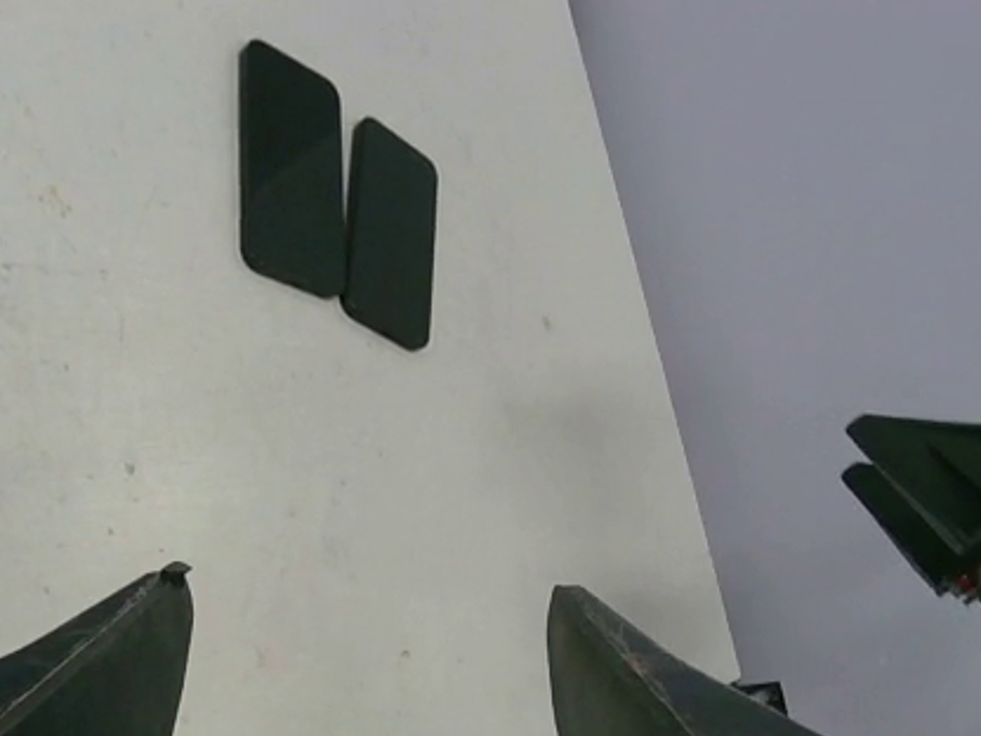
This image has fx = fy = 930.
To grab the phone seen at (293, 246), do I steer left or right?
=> Left
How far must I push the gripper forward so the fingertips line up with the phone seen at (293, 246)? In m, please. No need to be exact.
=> 0.35 m
